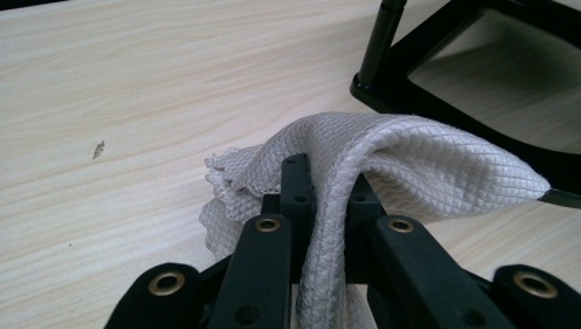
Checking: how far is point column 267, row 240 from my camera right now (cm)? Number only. 6.5
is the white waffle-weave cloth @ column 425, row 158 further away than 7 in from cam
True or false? false
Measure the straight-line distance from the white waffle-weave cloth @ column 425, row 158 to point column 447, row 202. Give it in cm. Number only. 1.8
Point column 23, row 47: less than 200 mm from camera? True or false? false
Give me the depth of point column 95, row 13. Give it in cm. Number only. 31.0
